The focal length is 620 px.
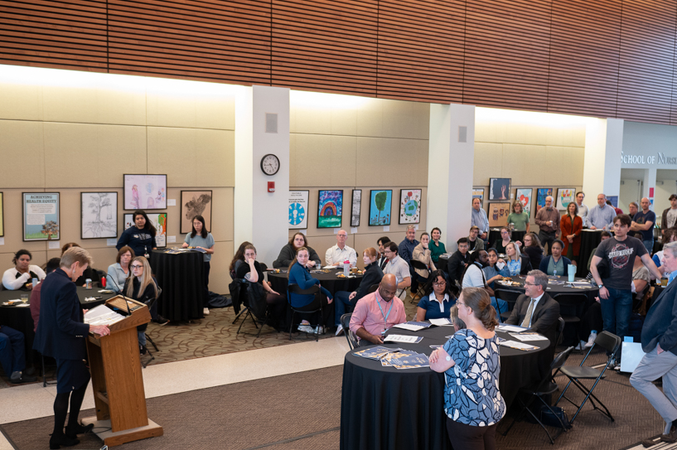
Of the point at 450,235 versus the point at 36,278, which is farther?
the point at 450,235

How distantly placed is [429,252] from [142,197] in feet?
16.4

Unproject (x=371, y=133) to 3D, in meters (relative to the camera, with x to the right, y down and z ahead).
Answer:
(0.69, -1.89, 12.85)

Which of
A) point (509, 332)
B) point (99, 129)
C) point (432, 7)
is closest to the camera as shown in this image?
point (509, 332)

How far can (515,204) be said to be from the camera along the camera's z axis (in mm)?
14371

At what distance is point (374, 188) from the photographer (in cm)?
1296

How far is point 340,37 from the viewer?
11.3m

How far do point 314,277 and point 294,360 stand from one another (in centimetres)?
179

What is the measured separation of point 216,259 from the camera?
11.2 meters

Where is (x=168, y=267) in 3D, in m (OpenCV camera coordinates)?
(-2.54, 0.64, 9.47)

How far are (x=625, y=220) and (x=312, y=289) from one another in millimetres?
4199

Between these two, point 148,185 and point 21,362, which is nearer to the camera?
point 21,362

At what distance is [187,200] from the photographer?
1082 centimetres

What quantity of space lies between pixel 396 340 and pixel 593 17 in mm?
12452

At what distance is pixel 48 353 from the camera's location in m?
5.12

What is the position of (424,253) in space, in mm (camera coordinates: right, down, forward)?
(1523, 498, 10936)

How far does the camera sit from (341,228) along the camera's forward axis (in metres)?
12.6

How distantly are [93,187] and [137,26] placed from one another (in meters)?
2.57

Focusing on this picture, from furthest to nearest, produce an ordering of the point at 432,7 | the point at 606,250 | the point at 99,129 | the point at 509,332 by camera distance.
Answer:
1. the point at 432,7
2. the point at 99,129
3. the point at 606,250
4. the point at 509,332

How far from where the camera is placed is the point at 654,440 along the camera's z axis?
17.3ft

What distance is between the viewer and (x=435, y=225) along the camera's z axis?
43.1 ft

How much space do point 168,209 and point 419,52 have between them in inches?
223

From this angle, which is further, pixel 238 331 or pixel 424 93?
pixel 424 93
